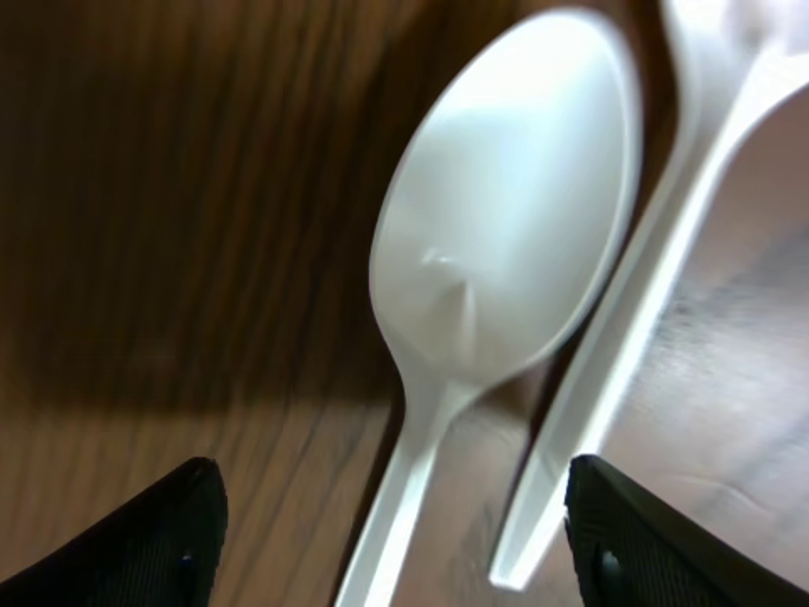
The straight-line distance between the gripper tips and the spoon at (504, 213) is 55 millimetres.
